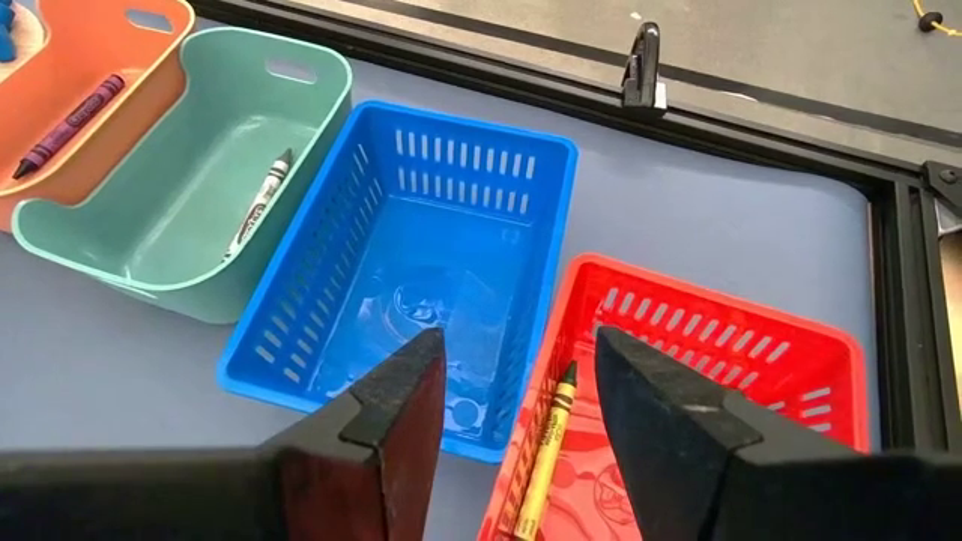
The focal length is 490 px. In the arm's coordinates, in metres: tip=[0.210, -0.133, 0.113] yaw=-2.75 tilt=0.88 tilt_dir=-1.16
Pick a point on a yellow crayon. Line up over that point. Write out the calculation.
Yellow crayon: at (552, 444)
Spot straight below the gripper: (515, 422)
Offset right in the image ≈ 0.018 m
Offset up in the image ≈ 0.001 m
Image right, in the arm's axes = (cos(yaw), sin(yaw)) = (cos(-2.75), sin(-2.75)) = (-0.924, -0.382)
Image up, in the arm's axes = (-sin(yaw), cos(yaw)) = (0.382, -0.924)
Move = offset right × image right + offset up × image up = 0.018 × (-0.924, -0.382) + 0.001 × (0.382, -0.924) = (-0.016, -0.008) m
Goal = tip + move = (0.210, -0.133) + (-0.016, -0.008) = (0.194, -0.141) m
Distance to move = √((-0.016)² + (-0.008)²) = 0.018 m
Lined up to begin with (within 0.02 m)? 0.018 < 0.02, so yes
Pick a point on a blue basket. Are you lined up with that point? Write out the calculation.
Blue basket: at (436, 257)
Spot straight below the gripper: (515, 422)
Offset right in the image ≈ -0.037 m
Offset up in the image ≈ 0.099 m
Image right, in the arm's axes = (cos(yaw), sin(yaw)) = (cos(-2.75), sin(-2.75)) = (-0.924, -0.382)
Image up, in the arm's axes = (-sin(yaw), cos(yaw)) = (0.382, -0.924)
Move = offset right × image right + offset up × image up = -0.037 × (-0.924, -0.382) + 0.099 × (0.382, -0.924) = (0.072, -0.077) m
Goal = tip + move = (0.210, -0.133) + (0.072, -0.077) = (0.282, -0.210) m
Distance to move = √(0.072² + (-0.077)²) = 0.105 m
Lined up (within 0.02 m)? 0.105 ≥ 0.02, so no
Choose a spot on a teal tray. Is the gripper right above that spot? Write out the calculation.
Teal tray: at (179, 166)
Spot straight below the gripper: (515, 422)
Offset right in the image ≈ -0.180 m
Offset up in the image ≈ 0.145 m
Image right, in the arm's axes = (cos(yaw), sin(yaw)) = (cos(-2.75), sin(-2.75)) = (-0.924, -0.382)
Image up, in the arm's axes = (-sin(yaw), cos(yaw)) = (0.382, -0.924)
Move = offset right × image right + offset up × image up = -0.180 × (-0.924, -0.382) + 0.145 × (0.382, -0.924) = (0.222, -0.065) m
Goal = tip + move = (0.210, -0.133) + (0.222, -0.065) = (0.432, -0.198) m
Distance to move = √(0.222² + (-0.065)²) = 0.231 m
Lined up (within 0.02 m)? 0.231 ≥ 0.02, so no
